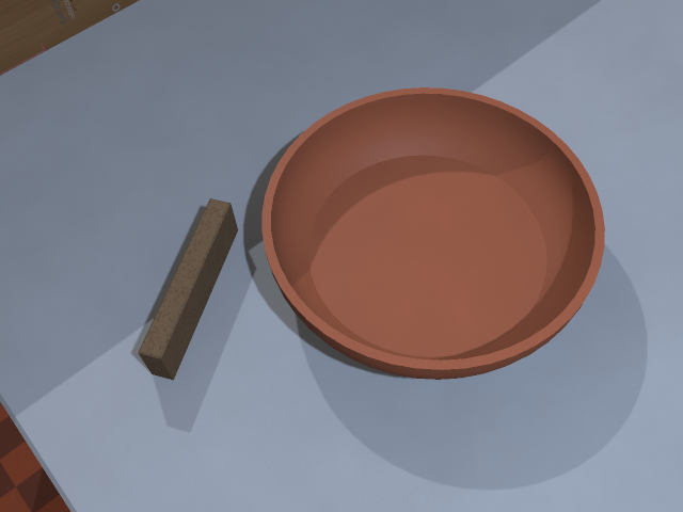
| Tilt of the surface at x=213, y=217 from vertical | 90° |
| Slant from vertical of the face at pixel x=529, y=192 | 49° |
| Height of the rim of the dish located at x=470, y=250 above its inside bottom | 28 mm |
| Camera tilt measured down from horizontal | 58° |
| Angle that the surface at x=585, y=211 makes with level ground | 83° |
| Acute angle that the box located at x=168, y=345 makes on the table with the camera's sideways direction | 74° |
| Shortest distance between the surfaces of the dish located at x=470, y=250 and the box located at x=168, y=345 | 18 mm |
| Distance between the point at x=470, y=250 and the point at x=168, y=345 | 136 mm |
